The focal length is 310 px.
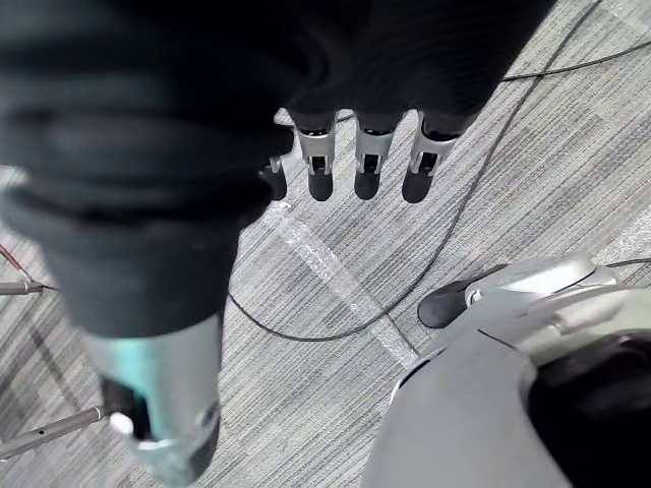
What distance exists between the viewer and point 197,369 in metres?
0.070

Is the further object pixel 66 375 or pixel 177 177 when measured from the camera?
pixel 66 375

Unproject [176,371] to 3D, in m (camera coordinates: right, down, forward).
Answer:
(-0.030, 0.025, 0.067)

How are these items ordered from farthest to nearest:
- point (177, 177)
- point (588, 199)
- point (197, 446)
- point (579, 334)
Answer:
point (588, 199) > point (579, 334) > point (197, 446) > point (177, 177)

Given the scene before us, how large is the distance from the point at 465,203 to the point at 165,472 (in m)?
0.597

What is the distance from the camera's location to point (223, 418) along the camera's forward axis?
675 millimetres

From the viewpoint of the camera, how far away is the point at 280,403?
0.638 meters

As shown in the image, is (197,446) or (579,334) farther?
(579,334)

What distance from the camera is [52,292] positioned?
858mm

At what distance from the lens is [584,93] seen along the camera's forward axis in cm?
52.4

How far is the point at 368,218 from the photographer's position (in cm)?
61.1

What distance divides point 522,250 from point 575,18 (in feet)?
1.386

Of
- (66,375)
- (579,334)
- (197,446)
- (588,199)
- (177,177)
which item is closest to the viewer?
(177,177)

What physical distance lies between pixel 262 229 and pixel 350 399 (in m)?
0.390

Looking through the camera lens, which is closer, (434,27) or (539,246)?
(434,27)

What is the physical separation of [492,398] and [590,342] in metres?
0.048

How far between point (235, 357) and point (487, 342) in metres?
0.615

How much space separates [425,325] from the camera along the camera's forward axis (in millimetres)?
564

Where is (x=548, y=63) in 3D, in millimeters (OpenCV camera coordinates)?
(411, -342, 540)

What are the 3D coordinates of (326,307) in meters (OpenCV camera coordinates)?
(0.018, 0.104, 0.624)

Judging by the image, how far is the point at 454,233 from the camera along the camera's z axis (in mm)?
569

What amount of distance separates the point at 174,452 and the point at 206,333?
3.3cm

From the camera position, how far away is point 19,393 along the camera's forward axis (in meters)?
0.878
